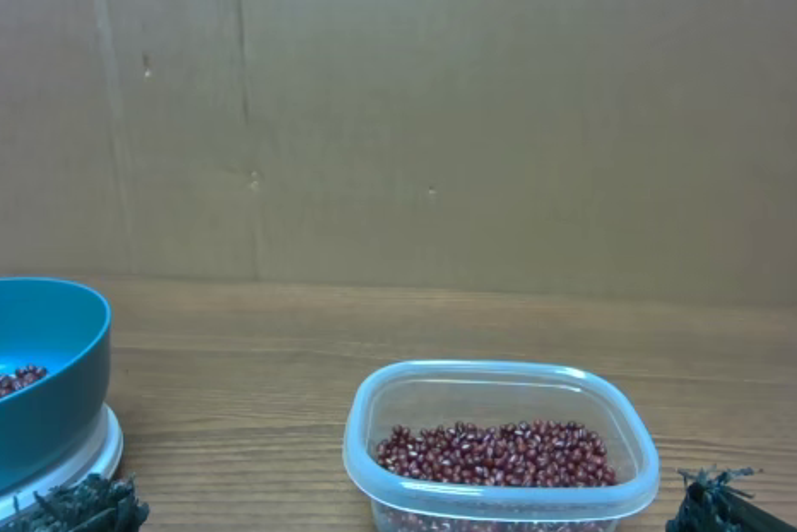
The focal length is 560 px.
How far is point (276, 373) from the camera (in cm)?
46.4
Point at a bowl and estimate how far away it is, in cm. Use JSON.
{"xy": [467, 529], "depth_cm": 26.3}
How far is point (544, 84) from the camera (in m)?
0.544
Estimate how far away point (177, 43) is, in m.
0.539
